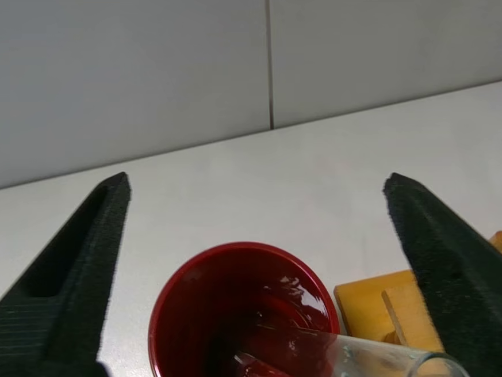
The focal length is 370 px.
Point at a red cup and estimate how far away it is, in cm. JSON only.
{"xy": [244, 284], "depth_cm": 20.5}
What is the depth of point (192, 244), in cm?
28.6
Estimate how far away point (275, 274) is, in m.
0.189
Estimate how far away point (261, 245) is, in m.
0.176
